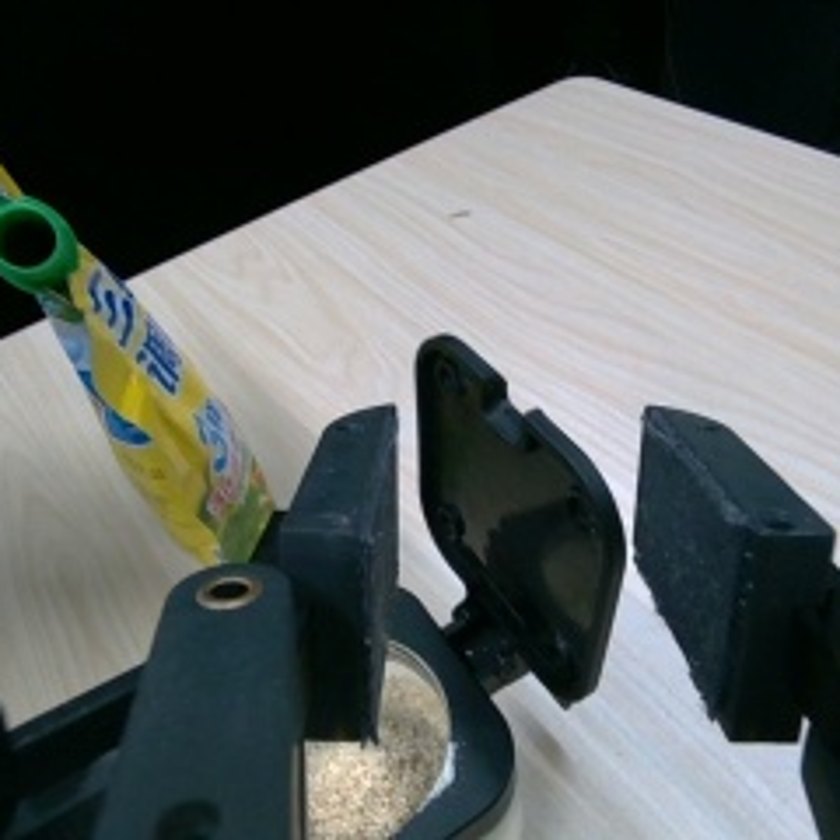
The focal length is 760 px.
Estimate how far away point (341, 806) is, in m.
0.193
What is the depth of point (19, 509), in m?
0.376
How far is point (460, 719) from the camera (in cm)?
18.8
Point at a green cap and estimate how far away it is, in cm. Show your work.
Location: (29, 243)
Edge pixels: (1, 274), (58, 217)
Apparent size = √((58 − 1)² + (274 − 217)²) = 81 px
Physical size ≈ 1.9 cm
Distance from the camera = focal length × physical size ÷ apparent size = 760 × 1.9 ÷ 81 = 17.8 cm
